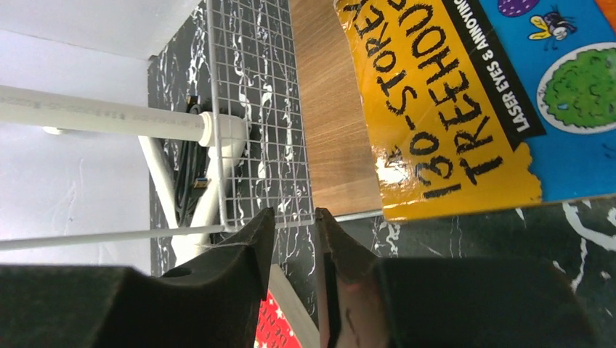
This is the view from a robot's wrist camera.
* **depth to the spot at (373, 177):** 0.192 m
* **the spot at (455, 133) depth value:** 0.131 m
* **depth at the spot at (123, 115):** 0.252 m
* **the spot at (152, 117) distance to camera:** 0.266 m
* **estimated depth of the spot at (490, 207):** 0.122 m
